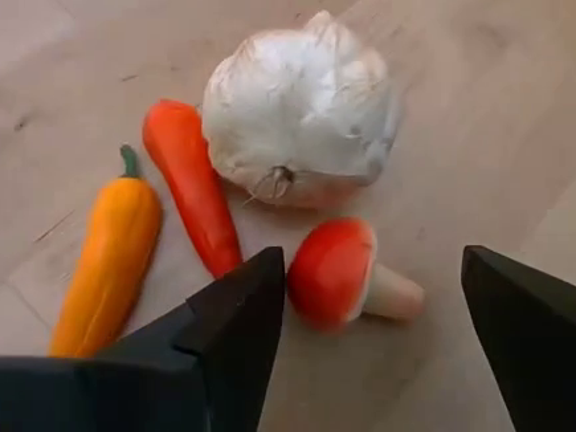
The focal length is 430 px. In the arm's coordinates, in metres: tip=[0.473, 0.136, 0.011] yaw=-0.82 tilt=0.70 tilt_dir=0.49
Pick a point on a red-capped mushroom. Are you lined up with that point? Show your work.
Red-capped mushroom: at (350, 273)
Spot straight below the gripper: (372, 272)
Gap right in the image ~ -0.008 m
Gap up in the image ~ -0.002 m
Image right, in the arm's axes = (cos(yaw), sin(yaw)) = (cos(-0.82), sin(-0.82)) = (0.682, -0.731)
Image up, in the arm's axes = (-sin(yaw), cos(yaw)) = (0.731, 0.682)
Move = gap right * image right + gap up * image up = -0.008 * (0.682, -0.731) + (-0.002) * (0.731, 0.682) = (-0.007, 0.004) m
Target = tip + move = (0.473, 0.136) + (-0.007, 0.004) = (0.466, 0.140) m
Length of the move = sqrt((-0.007)**2 + 0.004**2) = 0.008 m
Lined up (within 0.02 m)? 0.008 < 0.02, so yes
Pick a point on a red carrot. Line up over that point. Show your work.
Red carrot: at (191, 186)
Spot straight below the gripper: (372, 272)
Gap right in the image ~ -0.046 m
Gap up in the image ~ 0.020 m
Image right, in the arm's axes = (cos(yaw), sin(yaw)) = (cos(-0.82), sin(-0.82)) = (0.682, -0.731)
Image up, in the arm's axes = (-sin(yaw), cos(yaw)) = (0.731, 0.682)
Move = gap right * image right + gap up * image up = -0.046 * (0.682, -0.731) + 0.020 * (0.731, 0.682) = (-0.017, 0.047) m
Target = tip + move = (0.473, 0.136) + (-0.017, 0.047) = (0.456, 0.183) m
Length of the move = sqrt((-0.017)**2 + 0.047**2) = 0.050 m
Lined up already (within 0.02 m)? 0.050 >= 0.02, so no
